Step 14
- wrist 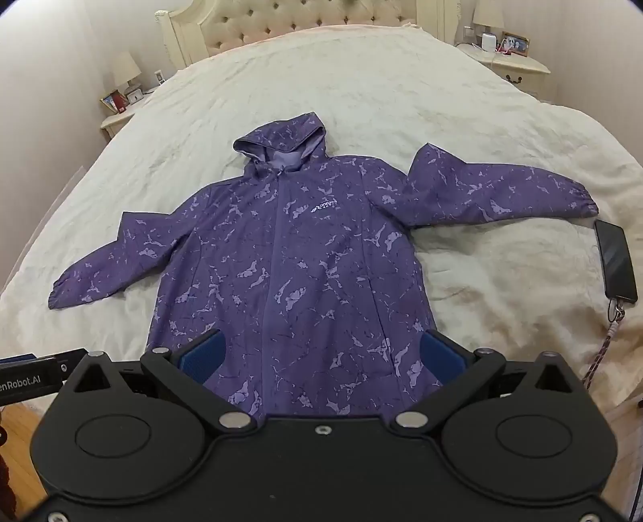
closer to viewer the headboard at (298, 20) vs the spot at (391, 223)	the spot at (391, 223)
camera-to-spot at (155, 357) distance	8.2 cm
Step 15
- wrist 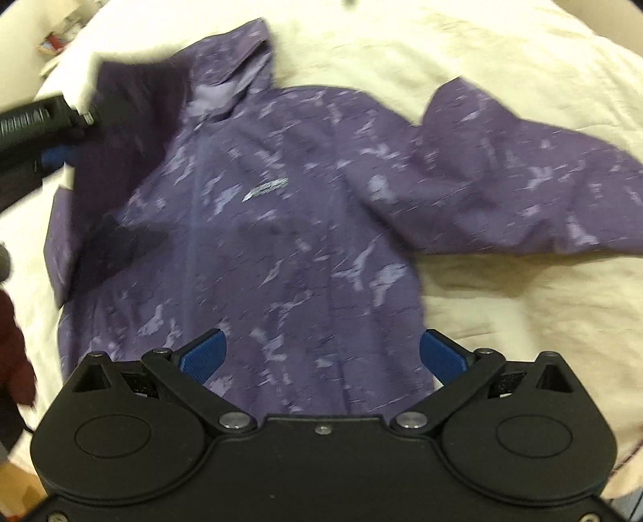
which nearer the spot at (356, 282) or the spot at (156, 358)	the spot at (156, 358)
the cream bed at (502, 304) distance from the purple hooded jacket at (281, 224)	22.5 cm
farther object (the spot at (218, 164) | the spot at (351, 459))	the spot at (218, 164)
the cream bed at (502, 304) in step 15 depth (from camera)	24.5 cm
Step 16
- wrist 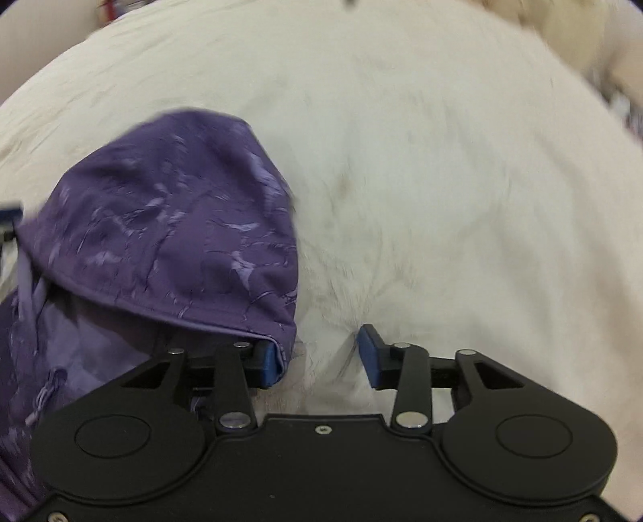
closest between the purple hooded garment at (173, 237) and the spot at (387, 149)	the purple hooded garment at (173, 237)
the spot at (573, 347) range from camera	14.0 cm
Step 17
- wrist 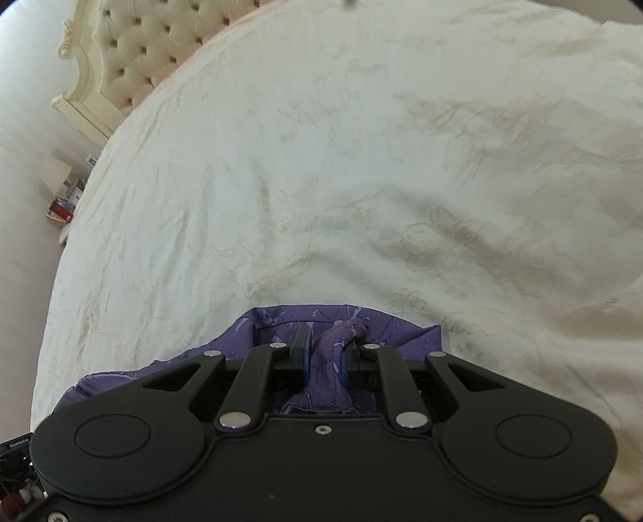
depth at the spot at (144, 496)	3.2 cm
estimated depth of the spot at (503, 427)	4.9 cm
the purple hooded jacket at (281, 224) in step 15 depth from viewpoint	28.6 cm
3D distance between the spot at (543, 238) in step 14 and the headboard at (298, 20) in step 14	172.0 cm
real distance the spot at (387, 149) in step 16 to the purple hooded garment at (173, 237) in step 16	17.9 cm
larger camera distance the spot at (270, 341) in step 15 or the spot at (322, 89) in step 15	the spot at (322, 89) in step 15
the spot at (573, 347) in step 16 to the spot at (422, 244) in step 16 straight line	12.8 cm
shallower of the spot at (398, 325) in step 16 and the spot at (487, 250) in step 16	the spot at (398, 325) in step 16
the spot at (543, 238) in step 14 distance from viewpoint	38.2 cm
